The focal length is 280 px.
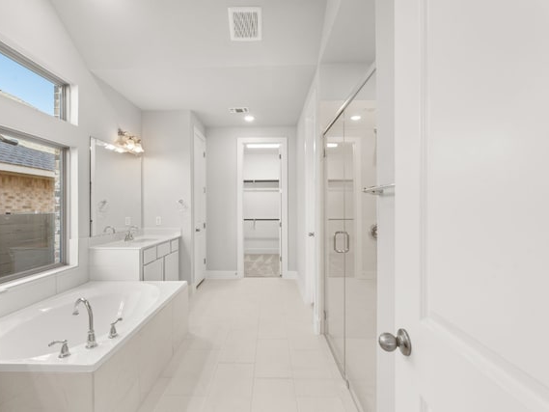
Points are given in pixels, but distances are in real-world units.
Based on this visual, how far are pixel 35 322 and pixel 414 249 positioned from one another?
2.44 m

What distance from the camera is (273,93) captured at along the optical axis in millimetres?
3410

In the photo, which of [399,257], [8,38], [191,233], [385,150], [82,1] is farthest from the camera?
[191,233]

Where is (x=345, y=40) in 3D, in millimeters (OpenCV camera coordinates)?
(552, -1291, 2211)

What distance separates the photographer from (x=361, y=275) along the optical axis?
1622 mm

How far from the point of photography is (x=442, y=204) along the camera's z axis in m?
0.58

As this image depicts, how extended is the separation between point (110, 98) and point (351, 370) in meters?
3.56

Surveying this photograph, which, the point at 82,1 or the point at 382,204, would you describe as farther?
the point at 82,1

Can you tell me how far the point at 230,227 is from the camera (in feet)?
15.5

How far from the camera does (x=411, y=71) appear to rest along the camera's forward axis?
0.69 meters

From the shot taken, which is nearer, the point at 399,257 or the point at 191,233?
the point at 399,257

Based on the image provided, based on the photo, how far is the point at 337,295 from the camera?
7.16 feet

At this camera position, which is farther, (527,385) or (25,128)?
(25,128)

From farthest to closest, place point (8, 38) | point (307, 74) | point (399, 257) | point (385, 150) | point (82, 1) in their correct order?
point (307, 74)
point (82, 1)
point (8, 38)
point (385, 150)
point (399, 257)

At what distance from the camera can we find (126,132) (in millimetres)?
3510

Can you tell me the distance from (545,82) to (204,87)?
333 cm

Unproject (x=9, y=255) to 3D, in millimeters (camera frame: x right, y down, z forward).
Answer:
(-1996, 370, 2042)

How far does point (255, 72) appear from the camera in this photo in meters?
2.92

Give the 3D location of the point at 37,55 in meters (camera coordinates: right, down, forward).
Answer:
(-1.85, -1.17, 2.13)

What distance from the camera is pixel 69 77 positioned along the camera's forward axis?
8.22ft

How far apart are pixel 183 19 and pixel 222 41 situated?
372 millimetres

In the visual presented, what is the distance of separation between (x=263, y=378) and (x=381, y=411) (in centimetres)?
98

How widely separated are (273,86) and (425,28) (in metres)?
2.81
